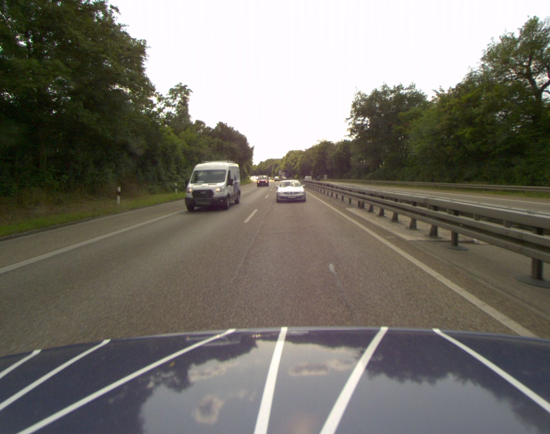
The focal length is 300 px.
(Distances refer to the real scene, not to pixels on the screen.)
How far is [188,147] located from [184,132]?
14.9 feet

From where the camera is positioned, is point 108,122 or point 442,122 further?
point 442,122

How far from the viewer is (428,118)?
33393 millimetres

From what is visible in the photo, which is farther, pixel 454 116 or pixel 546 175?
pixel 454 116

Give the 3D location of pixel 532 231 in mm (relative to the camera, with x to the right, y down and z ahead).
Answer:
(5574, 291, 6290)

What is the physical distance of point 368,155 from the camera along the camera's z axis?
195ft

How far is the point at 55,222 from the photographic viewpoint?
11.3 m

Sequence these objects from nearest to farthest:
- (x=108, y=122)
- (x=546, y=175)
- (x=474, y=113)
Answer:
1. (x=108, y=122)
2. (x=546, y=175)
3. (x=474, y=113)

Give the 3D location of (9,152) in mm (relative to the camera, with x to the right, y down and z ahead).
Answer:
(-11907, -2970, 13444)

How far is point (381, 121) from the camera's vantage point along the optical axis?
53.1 m

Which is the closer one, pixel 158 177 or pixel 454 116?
pixel 158 177

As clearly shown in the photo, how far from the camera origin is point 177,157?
32841mm

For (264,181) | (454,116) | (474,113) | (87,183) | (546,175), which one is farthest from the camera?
(264,181)

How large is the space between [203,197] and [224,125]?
68416 mm

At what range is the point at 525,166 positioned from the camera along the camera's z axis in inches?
917

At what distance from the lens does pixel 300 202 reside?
18.5 metres

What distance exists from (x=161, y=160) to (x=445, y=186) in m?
29.1

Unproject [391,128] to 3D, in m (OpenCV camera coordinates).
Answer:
(22.87, -17.33, 55.22)

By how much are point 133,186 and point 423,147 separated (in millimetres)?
31183

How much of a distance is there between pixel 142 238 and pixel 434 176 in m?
38.1

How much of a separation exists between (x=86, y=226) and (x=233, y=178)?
703 cm

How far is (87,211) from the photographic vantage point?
14.3m

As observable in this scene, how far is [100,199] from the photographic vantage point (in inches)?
702
